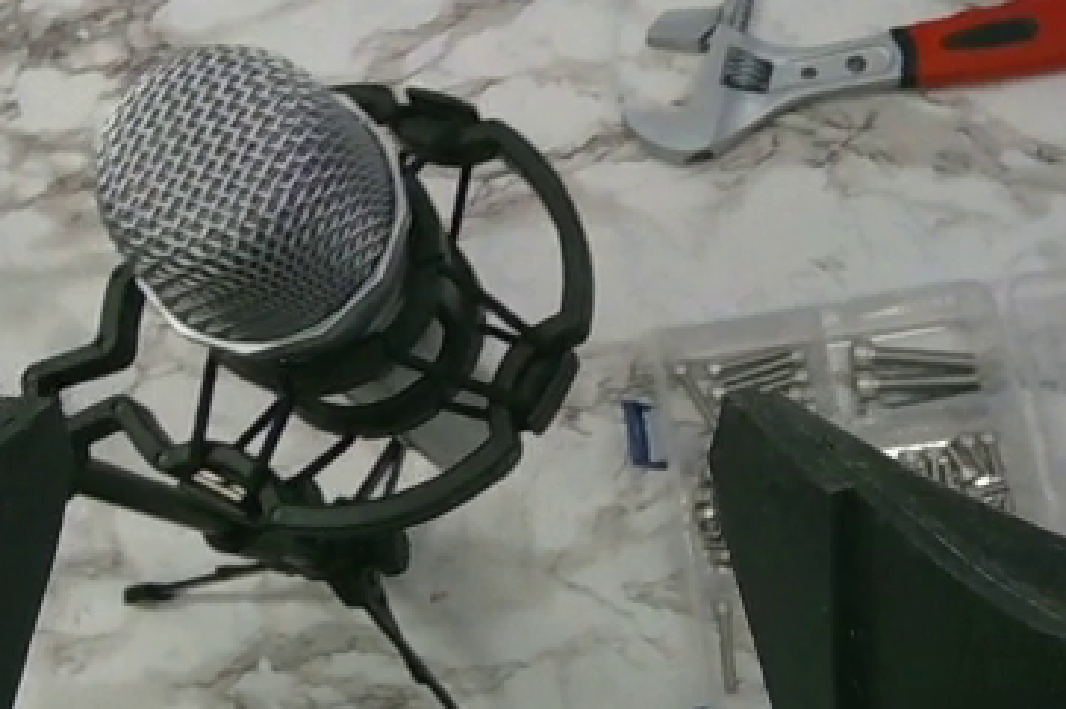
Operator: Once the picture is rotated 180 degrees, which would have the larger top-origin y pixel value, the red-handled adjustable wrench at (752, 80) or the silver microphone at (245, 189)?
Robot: the red-handled adjustable wrench
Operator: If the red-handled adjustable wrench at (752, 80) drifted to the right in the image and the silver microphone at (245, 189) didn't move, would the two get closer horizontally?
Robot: no
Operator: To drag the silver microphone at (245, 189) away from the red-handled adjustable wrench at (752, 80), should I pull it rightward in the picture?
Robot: no
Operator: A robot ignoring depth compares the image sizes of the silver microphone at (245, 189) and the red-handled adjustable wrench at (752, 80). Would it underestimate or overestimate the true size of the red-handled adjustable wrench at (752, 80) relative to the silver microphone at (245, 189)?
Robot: underestimate
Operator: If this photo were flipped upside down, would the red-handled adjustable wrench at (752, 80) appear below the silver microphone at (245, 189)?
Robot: yes
